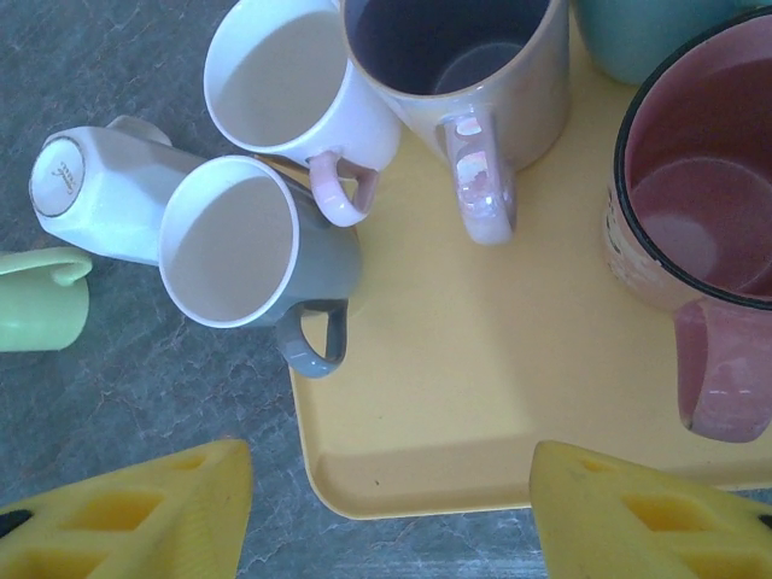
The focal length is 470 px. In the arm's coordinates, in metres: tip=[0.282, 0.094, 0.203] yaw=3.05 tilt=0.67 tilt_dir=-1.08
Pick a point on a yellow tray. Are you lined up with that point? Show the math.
Yellow tray: at (458, 398)
Going straight down, the gripper lands at: (525, 377)
Error right in the image ≈ -0.038 m
Error up in the image ≈ -0.014 m
Image right, in the arm's axes = (cos(yaw), sin(yaw)) = (cos(3.05), sin(3.05)) = (-0.996, 0.091)
Image up, in the arm's axes = (-sin(yaw), cos(yaw)) = (-0.091, -0.996)
Move = error right · image right + error up · image up = -0.038 · (-0.996, 0.091) + (-0.014) · (-0.091, -0.996) = (0.039, 0.010) m
Target = tip + move = (0.282, 0.094) + (0.039, 0.010) = (0.321, 0.104) m
Distance to move = √(0.039² + 0.010²) = 0.040 m
Lined up (within 0.02 m)? 0.040 ≥ 0.02, so no
